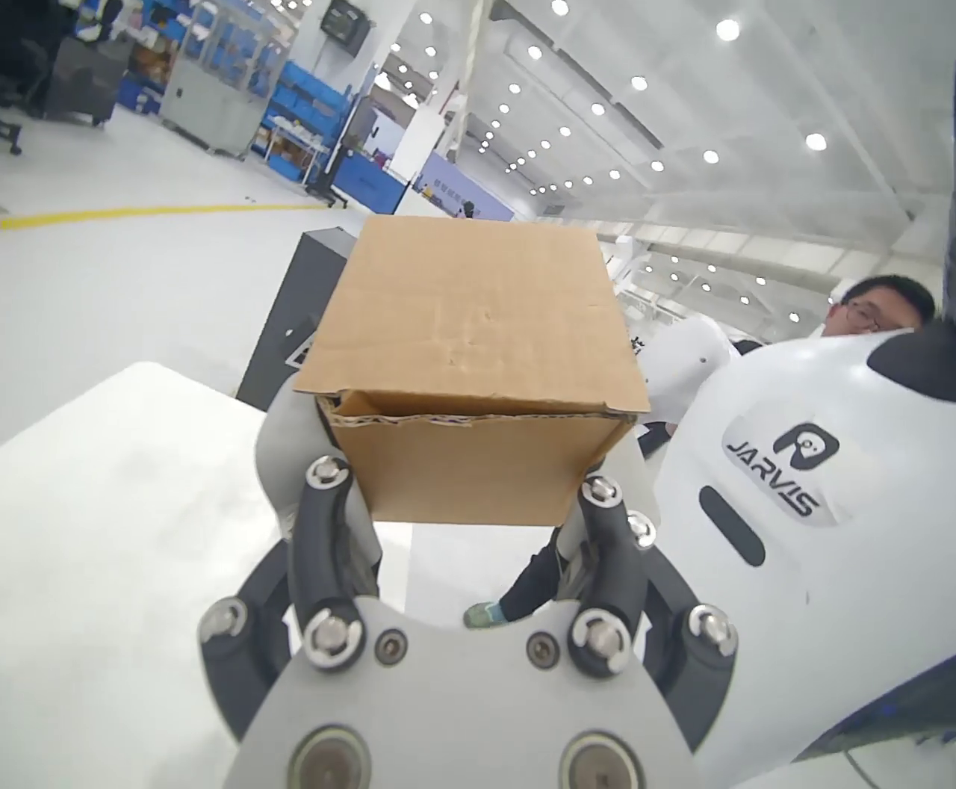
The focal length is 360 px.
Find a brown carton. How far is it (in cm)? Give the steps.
Pixel: (469, 365)
Edge pixels: (304, 364), (642, 379)
Apparent span = sqrt((642 - 304)^2 + (379 - 364)^2) = 338 px
Physical span ≈ 7.8 cm
Distance from the camera = focal length * physical span / apparent span = 360 * 7.8 / 338 = 8.3 cm
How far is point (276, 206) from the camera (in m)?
4.252
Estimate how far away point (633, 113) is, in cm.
569.6
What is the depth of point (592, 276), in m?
0.103
